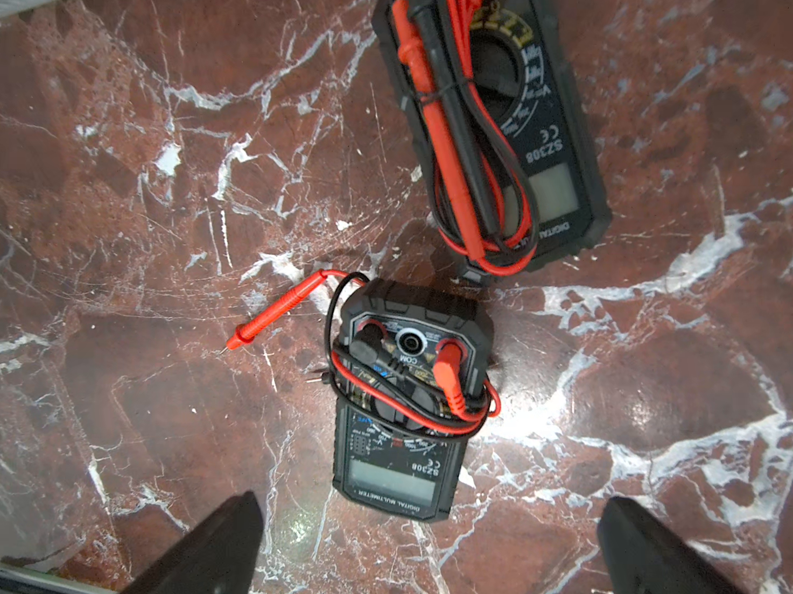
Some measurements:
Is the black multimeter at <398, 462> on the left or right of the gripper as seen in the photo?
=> left
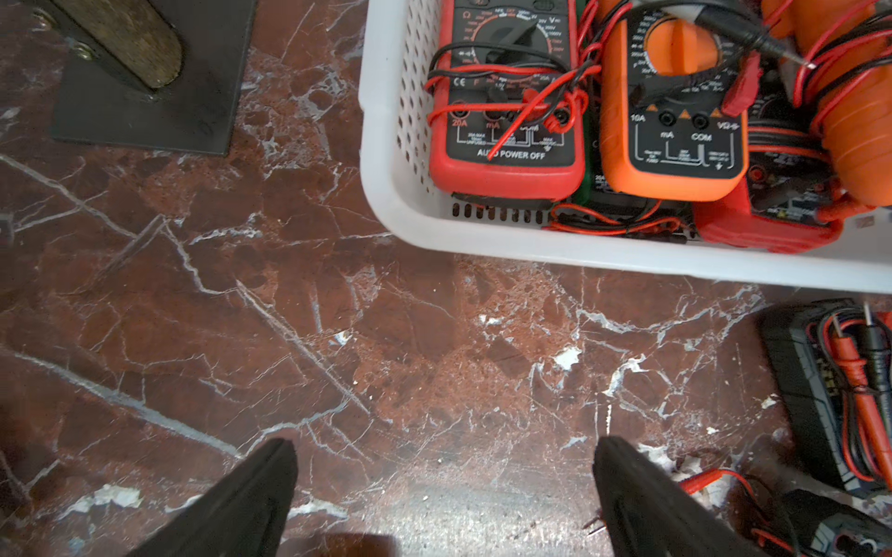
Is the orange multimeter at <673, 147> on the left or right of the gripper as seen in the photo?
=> right
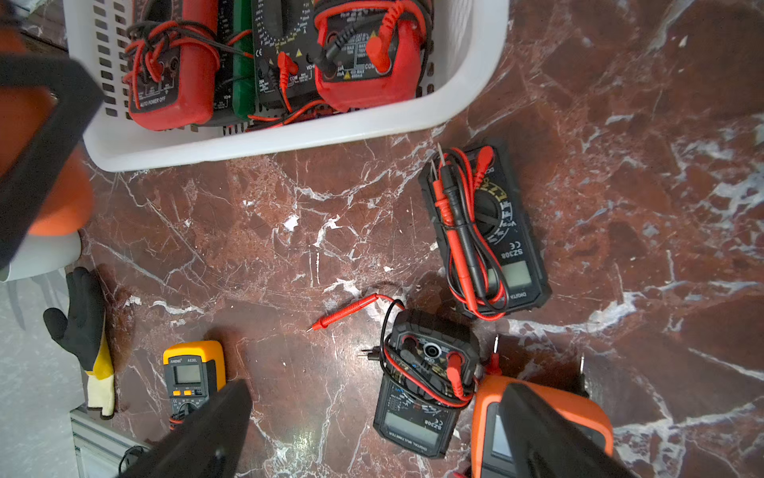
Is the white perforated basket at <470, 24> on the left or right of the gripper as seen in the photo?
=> right
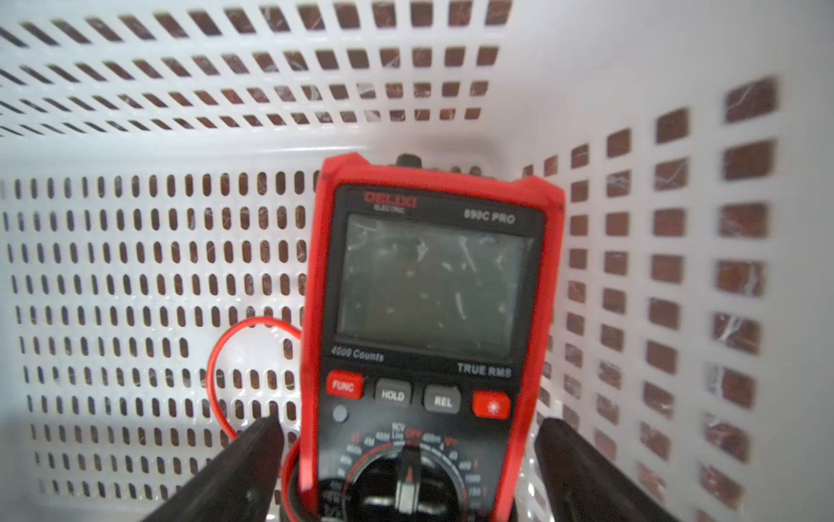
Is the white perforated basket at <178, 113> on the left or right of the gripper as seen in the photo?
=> left
